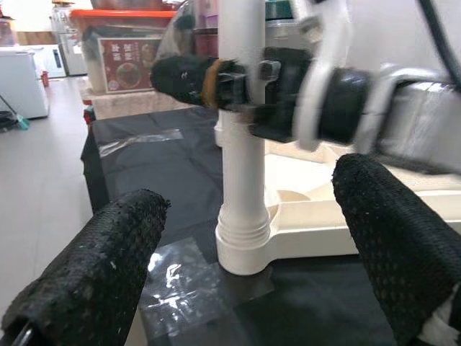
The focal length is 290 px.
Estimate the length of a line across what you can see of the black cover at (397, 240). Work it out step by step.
Real size ≈ 2.4 cm
Edges: (360, 256), (444, 222)
Size in the image = sqrt((444 - 360)^2 + (256 - 222)^2) = 91 px
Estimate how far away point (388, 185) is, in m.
0.08
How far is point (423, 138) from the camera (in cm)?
13.7
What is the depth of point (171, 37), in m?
1.11
